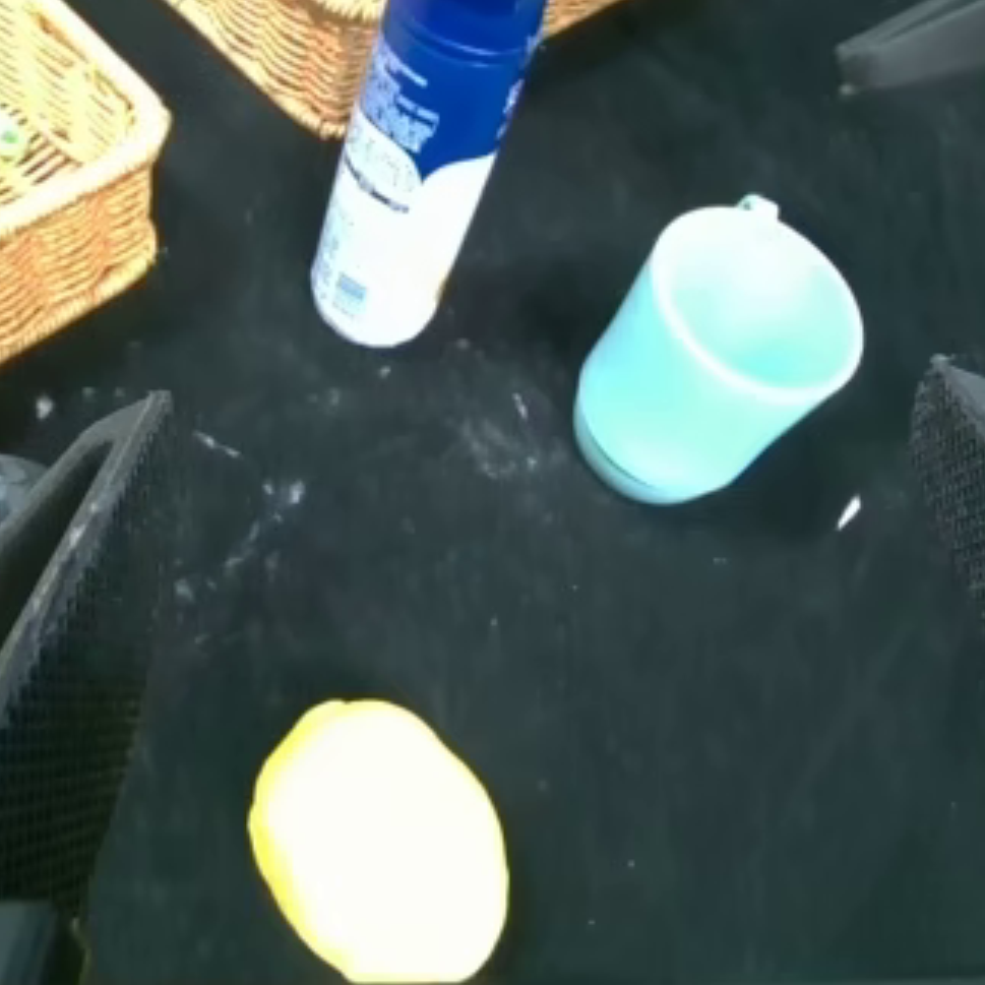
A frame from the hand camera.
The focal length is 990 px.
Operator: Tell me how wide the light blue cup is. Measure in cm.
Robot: Looks like 6.9 cm.
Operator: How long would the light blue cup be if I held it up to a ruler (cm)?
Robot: Roughly 11.4 cm at its longest.
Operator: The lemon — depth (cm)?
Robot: 25.2 cm, roughly.
